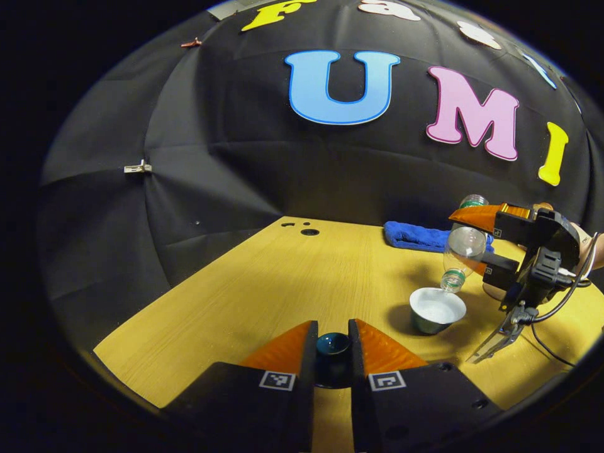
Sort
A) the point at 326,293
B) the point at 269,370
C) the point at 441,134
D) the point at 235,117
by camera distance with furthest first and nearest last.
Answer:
the point at 235,117, the point at 441,134, the point at 326,293, the point at 269,370

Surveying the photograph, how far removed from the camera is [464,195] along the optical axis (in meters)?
0.468

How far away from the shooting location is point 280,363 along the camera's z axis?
0.247ft

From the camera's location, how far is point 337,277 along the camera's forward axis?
34.8 centimetres

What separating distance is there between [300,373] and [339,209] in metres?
0.597

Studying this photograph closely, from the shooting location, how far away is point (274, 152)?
1.934 feet

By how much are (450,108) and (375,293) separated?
0.589m

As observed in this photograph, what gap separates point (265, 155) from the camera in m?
0.600

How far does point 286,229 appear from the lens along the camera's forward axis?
0.607m

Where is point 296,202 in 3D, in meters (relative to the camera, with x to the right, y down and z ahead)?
(-0.021, -0.091, 0.665)

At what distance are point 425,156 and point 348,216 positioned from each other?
32.6 centimetres

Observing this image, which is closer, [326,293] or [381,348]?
[381,348]

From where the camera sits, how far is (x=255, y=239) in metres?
0.531

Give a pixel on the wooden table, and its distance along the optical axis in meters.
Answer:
(253,296), 0.286 meters

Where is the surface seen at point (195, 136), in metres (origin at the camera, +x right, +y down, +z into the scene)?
(-0.388, -0.361, 0.580)

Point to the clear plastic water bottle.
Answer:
(464, 250)

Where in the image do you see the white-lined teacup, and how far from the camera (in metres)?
(436,309), 0.197 metres

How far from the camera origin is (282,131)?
546mm

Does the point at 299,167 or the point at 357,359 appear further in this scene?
the point at 299,167

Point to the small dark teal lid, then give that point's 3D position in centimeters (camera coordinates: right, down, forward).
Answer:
(332, 345), at (1.5, 7.8, 9.7)

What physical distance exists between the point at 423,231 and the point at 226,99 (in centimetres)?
82.4
